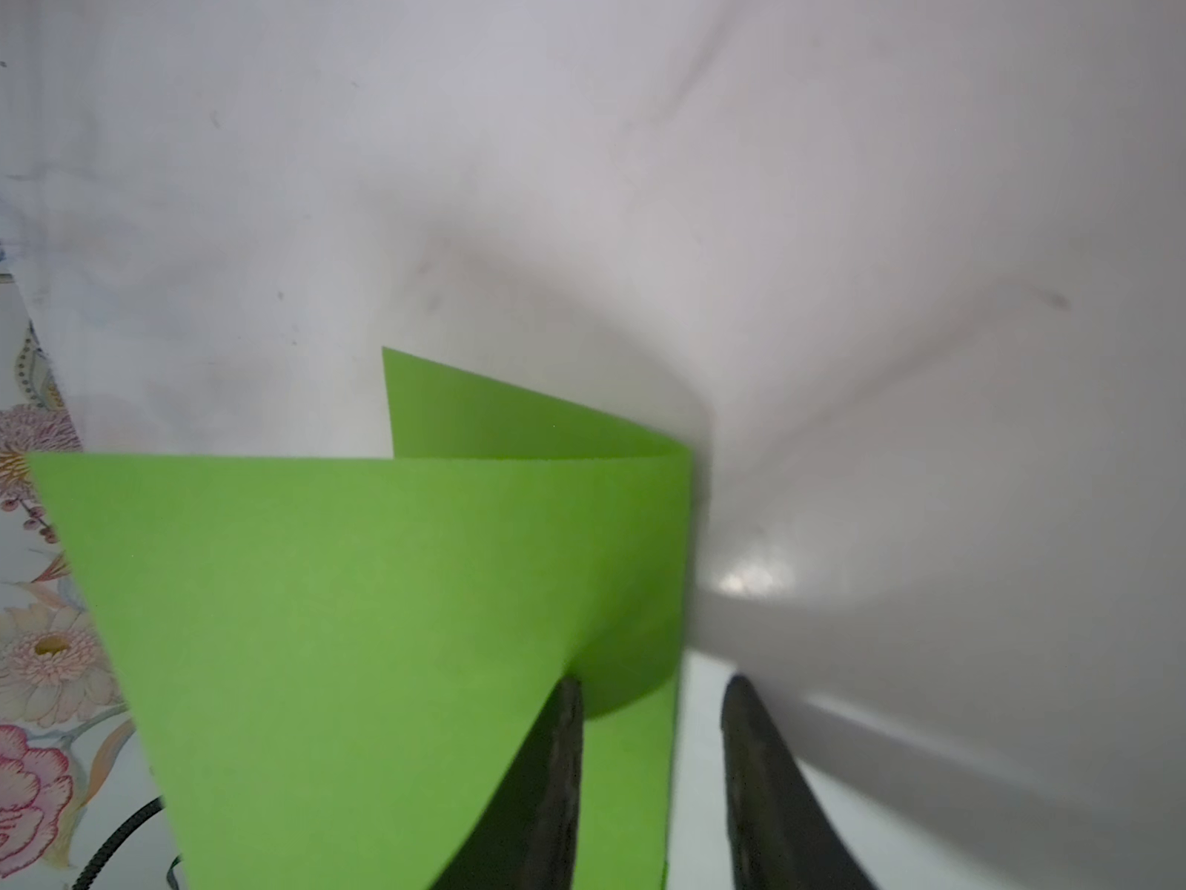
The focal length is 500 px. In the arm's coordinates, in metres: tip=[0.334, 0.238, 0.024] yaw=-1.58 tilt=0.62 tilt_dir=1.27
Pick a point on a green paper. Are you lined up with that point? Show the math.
Green paper: pixel (346, 616)
Spot straight below the gripper: (656, 686)
Error right in the picture ~ -0.045 m
Error up in the picture ~ 0.018 m
Picture right, in the arm's axes = (cos(yaw), sin(yaw)) = (cos(-1.58), sin(-1.58)) = (-0.009, -1.000)
Picture up, in the arm's axes = (-sin(yaw), cos(yaw)) = (1.000, -0.009)
Move = error right * picture right + error up * picture up = -0.045 * (-0.009, -1.000) + 0.018 * (1.000, -0.009) = (0.018, 0.045) m
New position = tip + move = (0.334, 0.238) + (0.018, 0.045) = (0.352, 0.283) m
Length of the move = sqrt(0.018**2 + 0.045**2) = 0.048 m
Lined up (within 0.02 m)? 0.048 >= 0.02, so no
